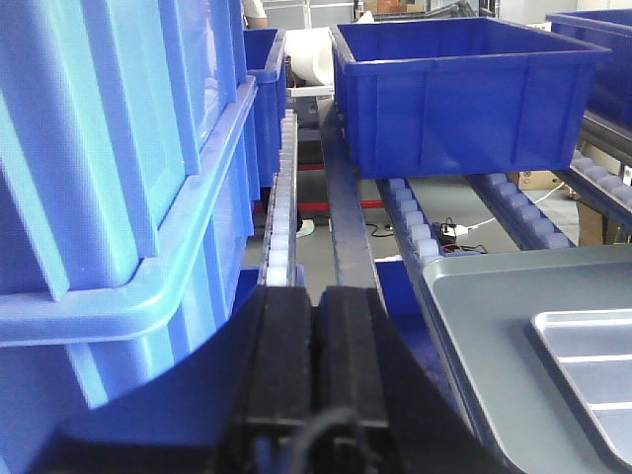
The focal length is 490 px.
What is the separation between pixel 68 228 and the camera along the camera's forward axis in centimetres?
18.4

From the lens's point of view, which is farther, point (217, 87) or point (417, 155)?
point (417, 155)

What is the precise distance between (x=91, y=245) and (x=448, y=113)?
57.5 centimetres

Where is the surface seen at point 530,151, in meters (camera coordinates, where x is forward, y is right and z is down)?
(0.701, 0.324, -0.091)

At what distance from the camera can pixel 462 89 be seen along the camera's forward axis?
65.3 centimetres

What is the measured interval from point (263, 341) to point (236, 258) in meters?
0.410

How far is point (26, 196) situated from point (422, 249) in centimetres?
42.8

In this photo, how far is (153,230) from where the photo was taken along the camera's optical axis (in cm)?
21.5

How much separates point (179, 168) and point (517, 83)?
0.532 m

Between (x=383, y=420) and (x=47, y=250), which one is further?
(x=47, y=250)

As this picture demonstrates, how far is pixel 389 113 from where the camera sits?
0.664 m

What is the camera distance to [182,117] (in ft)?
0.937

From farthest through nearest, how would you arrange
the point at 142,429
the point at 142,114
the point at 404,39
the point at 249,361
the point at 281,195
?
the point at 404,39, the point at 281,195, the point at 142,114, the point at 249,361, the point at 142,429

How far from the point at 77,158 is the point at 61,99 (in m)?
0.021

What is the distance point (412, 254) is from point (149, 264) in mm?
382

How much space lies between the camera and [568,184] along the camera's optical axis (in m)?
0.758

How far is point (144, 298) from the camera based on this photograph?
193mm

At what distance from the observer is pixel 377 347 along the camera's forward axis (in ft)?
0.300

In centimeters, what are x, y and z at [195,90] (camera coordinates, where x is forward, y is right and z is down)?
(34.9, -7.8, -8.9)

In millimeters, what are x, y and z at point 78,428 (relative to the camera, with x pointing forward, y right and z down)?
(61, -28, 27)

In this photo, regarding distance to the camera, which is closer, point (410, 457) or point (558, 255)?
point (410, 457)

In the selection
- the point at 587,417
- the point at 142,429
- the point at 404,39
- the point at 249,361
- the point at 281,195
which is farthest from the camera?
the point at 404,39

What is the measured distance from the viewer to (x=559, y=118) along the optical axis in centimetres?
68.1
